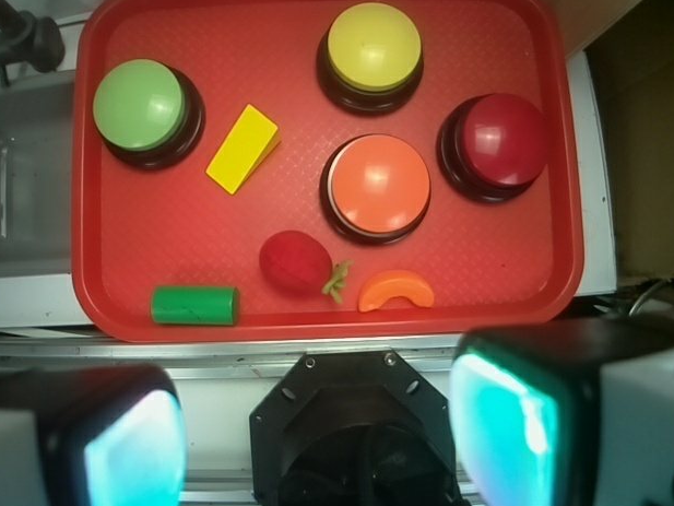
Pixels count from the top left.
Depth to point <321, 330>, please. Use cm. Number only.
27.7

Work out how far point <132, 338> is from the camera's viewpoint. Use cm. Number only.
26.8

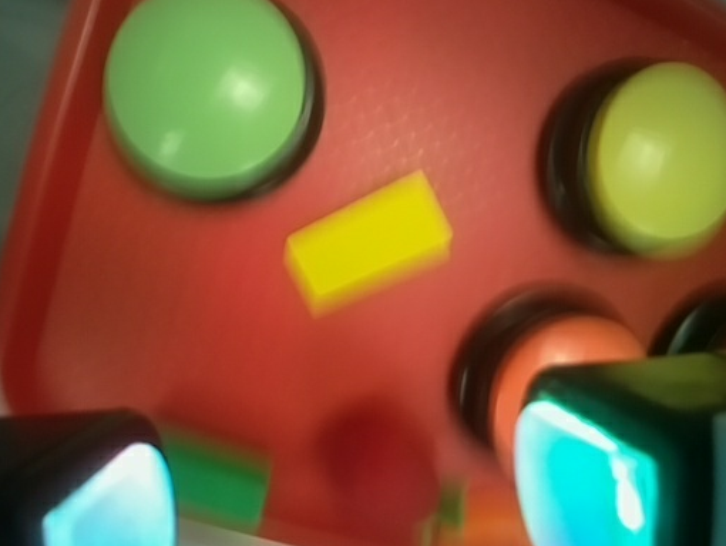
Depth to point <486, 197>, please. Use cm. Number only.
20.9

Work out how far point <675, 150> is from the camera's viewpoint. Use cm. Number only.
18.2

